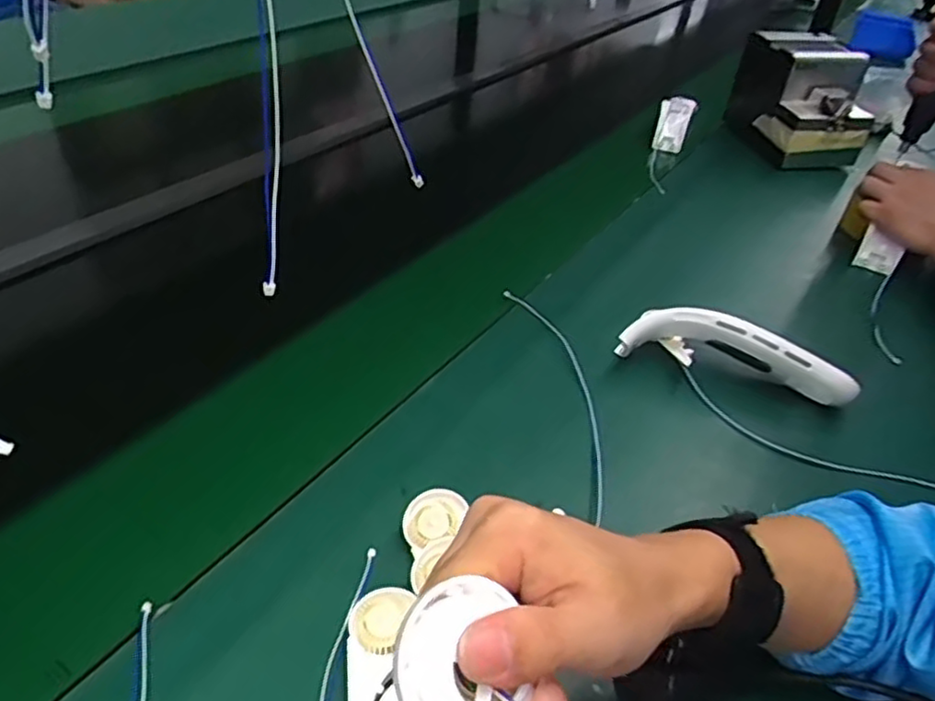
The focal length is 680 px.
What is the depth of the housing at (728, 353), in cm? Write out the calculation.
Endpoints: (621, 332), (860, 389)
Actual span ≈ 21.6 cm
Span in the image = √((860 - 621)² + (389 - 332)²) = 246 px
Depth = focal length × actual span / span in the image = 680 × 21.6 / 246 = 59.7 cm
